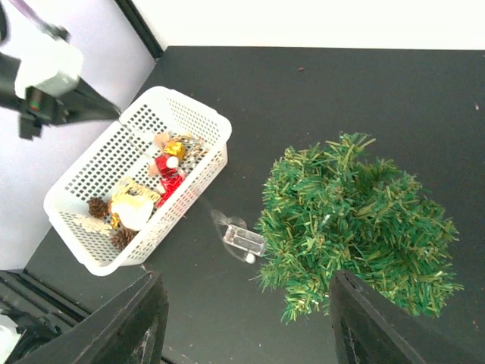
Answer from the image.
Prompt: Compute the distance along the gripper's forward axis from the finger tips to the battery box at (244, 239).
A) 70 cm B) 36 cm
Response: B)

